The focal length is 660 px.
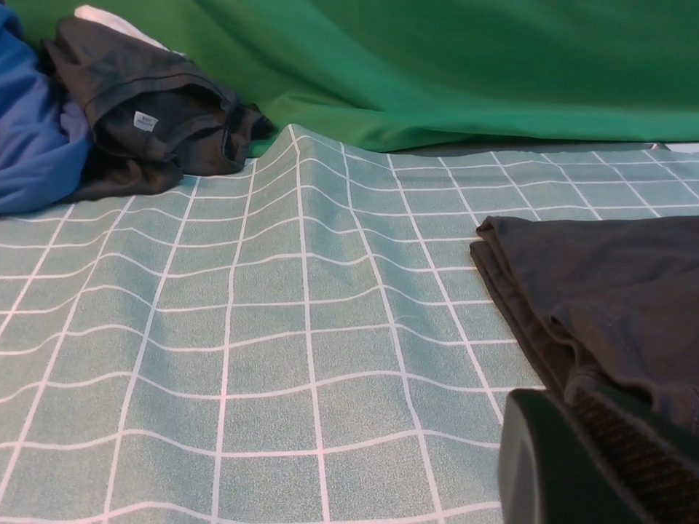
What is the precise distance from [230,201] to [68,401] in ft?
0.77

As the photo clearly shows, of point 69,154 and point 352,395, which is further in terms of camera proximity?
point 69,154

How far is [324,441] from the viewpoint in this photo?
1.030ft

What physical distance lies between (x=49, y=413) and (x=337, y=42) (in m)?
0.42

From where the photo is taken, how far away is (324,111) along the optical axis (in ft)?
2.04

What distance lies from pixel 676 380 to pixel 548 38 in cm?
38.9

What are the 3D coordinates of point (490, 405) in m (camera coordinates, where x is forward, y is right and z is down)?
(0.336, 0.071, 0.072)

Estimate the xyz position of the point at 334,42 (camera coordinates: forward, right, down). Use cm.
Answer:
(61.1, -1.4, -20.3)

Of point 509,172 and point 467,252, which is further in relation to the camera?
point 509,172

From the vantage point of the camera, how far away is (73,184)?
0.52m

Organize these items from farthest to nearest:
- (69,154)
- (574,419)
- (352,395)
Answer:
(69,154) > (352,395) > (574,419)

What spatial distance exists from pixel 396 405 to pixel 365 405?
0.62 inches

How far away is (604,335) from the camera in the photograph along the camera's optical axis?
361 millimetres

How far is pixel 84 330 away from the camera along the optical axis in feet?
1.26

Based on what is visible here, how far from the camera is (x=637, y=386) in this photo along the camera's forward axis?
0.32 metres

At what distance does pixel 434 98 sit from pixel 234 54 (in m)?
0.20

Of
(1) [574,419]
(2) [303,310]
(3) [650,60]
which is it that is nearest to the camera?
(1) [574,419]

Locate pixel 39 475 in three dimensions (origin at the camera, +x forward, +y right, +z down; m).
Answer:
(0.294, -0.142, 0.098)

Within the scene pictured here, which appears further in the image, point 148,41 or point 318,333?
point 148,41

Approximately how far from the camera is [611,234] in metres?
0.46

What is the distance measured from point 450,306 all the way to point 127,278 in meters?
0.21

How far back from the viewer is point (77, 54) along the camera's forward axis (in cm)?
53.7

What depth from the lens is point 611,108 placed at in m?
0.65
